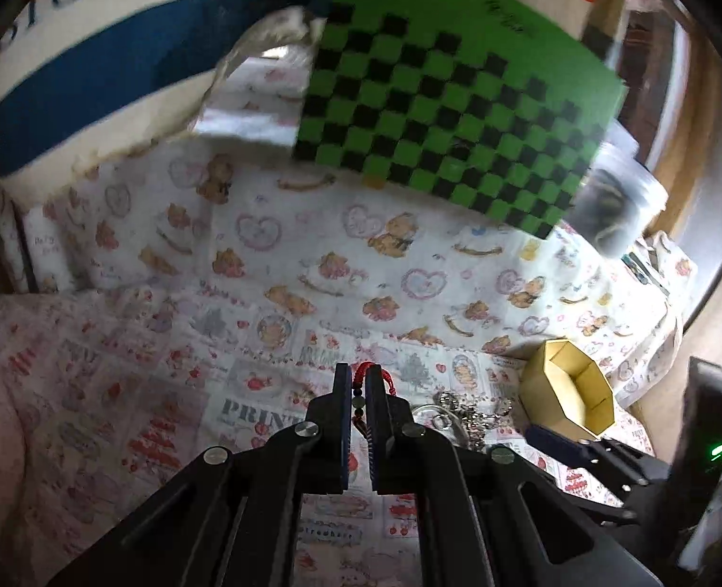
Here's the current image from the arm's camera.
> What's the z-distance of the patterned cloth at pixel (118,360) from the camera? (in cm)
16.1cm
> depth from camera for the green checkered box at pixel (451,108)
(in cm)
12.0cm
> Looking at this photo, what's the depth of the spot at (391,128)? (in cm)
13.0cm
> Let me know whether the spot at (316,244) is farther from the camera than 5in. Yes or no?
Yes
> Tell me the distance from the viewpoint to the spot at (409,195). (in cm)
17.7cm
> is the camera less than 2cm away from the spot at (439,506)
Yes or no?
No
